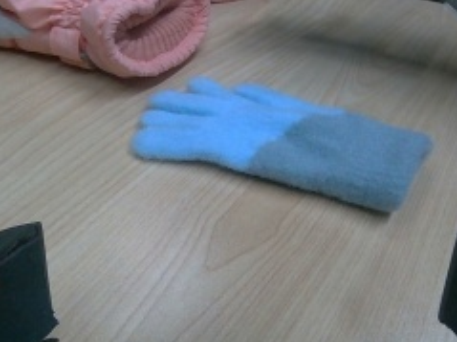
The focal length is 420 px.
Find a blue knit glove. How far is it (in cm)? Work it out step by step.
Position in the image: (312, 146)
Opposite edges: (147, 110), (418, 170)
Size in the image = √((418 − 147)² + (170 − 110)²) = 278 px
Real size ≈ 13.2 cm
Distance = focal length × real size ÷ size in the image = 420 × 13.2 ÷ 278 = 19.9 cm
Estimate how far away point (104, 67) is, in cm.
22.9
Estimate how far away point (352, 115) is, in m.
0.207
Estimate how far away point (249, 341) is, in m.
0.134
